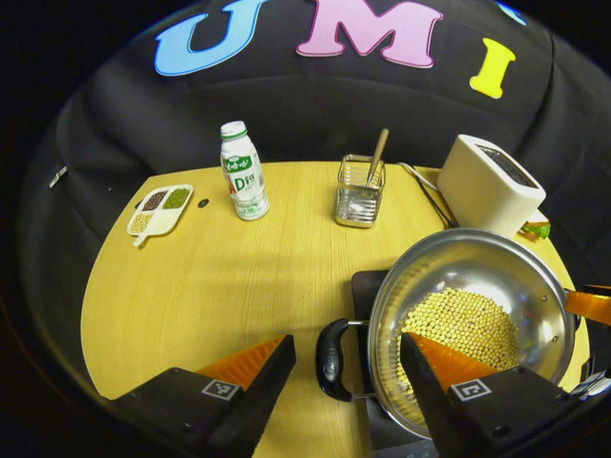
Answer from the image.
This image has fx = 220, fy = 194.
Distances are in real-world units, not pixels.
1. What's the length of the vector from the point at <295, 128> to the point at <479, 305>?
around 24.5 inches
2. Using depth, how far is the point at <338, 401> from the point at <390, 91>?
around 29.2 inches
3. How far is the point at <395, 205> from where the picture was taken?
around 17.0 inches
